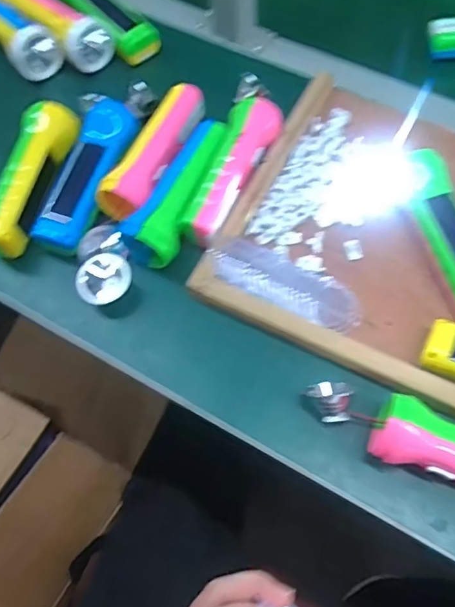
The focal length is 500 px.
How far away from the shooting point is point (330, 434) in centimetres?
40.4

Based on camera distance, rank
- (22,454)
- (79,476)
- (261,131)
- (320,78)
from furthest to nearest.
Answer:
1. (22,454)
2. (79,476)
3. (320,78)
4. (261,131)

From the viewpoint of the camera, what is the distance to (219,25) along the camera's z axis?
59.9 centimetres

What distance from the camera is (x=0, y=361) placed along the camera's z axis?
89.1cm

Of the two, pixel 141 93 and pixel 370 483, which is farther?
pixel 141 93

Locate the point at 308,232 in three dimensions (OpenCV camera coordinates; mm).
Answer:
(78, -68, 474)

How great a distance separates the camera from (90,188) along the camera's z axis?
0.48 meters

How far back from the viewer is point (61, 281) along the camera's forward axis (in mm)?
477

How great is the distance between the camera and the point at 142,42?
1.946 feet

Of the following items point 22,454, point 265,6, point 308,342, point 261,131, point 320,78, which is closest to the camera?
point 308,342

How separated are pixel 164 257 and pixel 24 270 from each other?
14.4cm

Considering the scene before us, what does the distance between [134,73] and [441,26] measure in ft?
1.20

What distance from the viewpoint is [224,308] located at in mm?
441

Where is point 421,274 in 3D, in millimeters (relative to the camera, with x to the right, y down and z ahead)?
(179, -27, 452)

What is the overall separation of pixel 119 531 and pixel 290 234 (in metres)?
0.48

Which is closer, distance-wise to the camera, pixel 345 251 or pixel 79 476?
pixel 345 251

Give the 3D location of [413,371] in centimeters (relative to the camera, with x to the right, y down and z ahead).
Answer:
(15.5, 5.7, 41.0)

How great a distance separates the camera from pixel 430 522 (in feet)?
1.21

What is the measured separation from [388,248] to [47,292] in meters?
0.32

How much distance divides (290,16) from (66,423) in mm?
836

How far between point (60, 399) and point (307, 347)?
553 mm

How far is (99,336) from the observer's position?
458mm

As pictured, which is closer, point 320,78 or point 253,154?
point 253,154
